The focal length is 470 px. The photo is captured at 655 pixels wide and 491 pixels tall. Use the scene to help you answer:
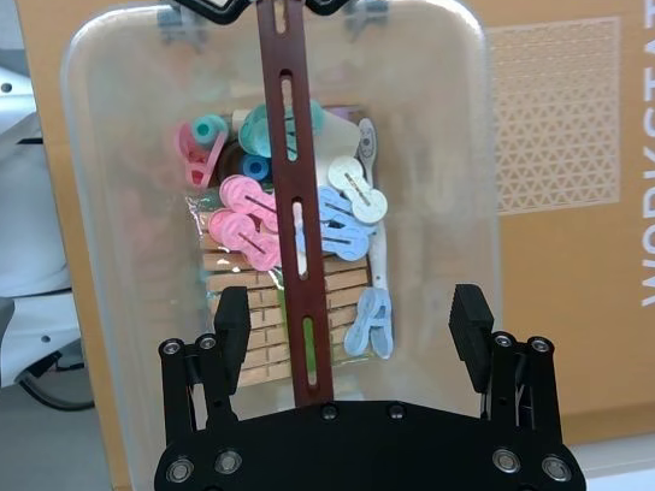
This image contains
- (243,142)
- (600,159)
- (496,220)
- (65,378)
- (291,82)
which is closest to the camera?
(291,82)

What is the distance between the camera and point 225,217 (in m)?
0.33

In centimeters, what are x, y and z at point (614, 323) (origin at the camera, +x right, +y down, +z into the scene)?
(25.6, 6.9, 42.2)

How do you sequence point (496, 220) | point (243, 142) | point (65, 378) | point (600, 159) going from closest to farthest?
point (496, 220), point (243, 142), point (600, 159), point (65, 378)

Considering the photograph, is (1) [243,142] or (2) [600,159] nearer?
(1) [243,142]

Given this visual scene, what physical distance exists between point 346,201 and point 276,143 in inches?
5.23

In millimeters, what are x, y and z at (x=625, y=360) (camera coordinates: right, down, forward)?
(270, 104, 428)

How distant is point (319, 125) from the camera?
312 mm

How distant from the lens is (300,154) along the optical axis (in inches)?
7.60

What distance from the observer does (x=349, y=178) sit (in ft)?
1.04

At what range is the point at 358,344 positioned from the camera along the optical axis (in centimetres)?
34.8

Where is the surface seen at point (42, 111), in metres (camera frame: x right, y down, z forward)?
(-0.216, -0.102, 0.353)

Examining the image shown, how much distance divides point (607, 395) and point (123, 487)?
43.9cm

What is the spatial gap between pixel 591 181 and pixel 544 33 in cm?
12.7

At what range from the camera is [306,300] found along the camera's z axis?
20.1 cm

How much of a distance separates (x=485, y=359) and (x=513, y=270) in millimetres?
274

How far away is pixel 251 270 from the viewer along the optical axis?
1.125 feet

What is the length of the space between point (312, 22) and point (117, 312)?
0.16 metres

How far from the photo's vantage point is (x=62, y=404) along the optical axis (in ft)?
2.88

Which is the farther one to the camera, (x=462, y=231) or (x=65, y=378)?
(x=65, y=378)

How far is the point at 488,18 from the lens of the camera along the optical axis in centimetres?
37.5

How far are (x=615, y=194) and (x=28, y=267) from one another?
572 mm

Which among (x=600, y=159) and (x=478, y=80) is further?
(x=600, y=159)
